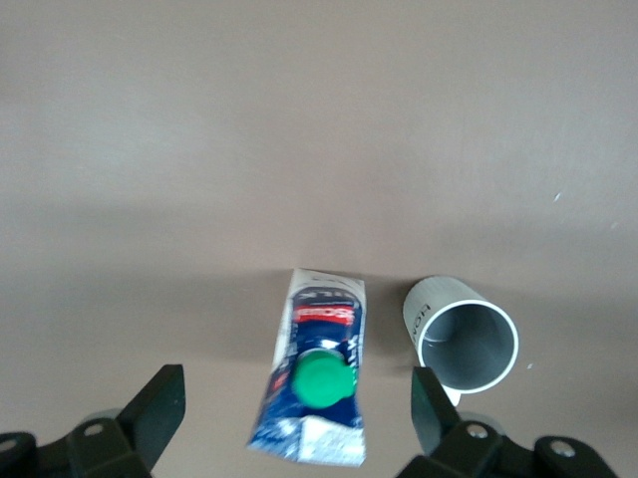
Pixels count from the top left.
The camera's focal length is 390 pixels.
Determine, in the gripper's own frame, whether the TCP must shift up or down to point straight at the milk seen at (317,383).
Down.
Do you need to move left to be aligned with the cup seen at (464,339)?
Nope.
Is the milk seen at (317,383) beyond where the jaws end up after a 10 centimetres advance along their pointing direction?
Nope.
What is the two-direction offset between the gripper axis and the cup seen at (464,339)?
15.5 centimetres right; 5.6 centimetres down.
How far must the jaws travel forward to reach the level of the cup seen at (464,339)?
22.6 centimetres forward.
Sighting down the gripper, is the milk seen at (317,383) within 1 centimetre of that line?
Nope.
